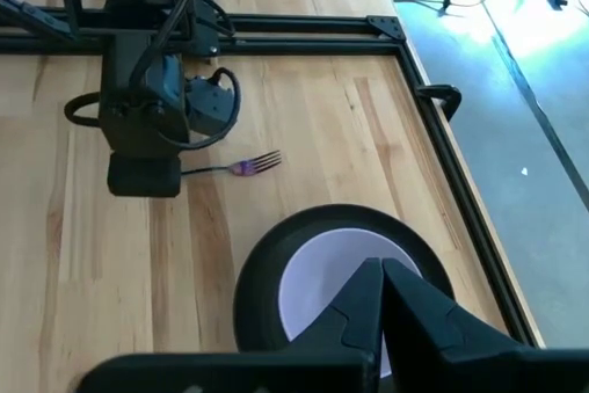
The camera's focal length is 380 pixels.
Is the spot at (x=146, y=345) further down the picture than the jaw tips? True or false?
True.
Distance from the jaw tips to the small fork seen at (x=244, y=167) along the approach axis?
397 mm more.
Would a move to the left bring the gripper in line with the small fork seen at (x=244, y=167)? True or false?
True
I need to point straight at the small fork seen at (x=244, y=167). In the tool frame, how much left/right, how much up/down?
Move 152 mm left and 69 mm down.
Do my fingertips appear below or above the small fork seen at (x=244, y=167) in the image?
The fingertips appear below the small fork seen at (x=244, y=167) in the image.
